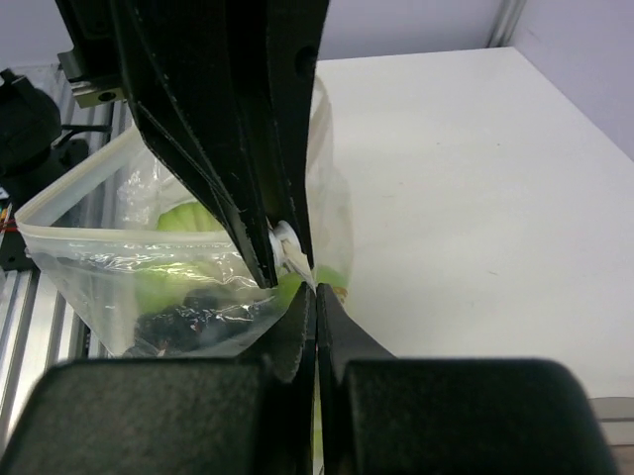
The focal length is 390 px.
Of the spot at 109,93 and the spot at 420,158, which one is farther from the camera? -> the spot at 420,158
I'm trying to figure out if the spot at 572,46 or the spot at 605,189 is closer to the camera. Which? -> the spot at 605,189
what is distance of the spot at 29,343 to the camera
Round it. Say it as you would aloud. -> thirty-five centimetres
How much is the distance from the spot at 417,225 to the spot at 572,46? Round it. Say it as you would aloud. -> forty-six centimetres
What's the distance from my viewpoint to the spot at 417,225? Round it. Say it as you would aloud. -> forty-seven centimetres
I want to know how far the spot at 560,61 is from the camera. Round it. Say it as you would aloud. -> sixty-seven centimetres
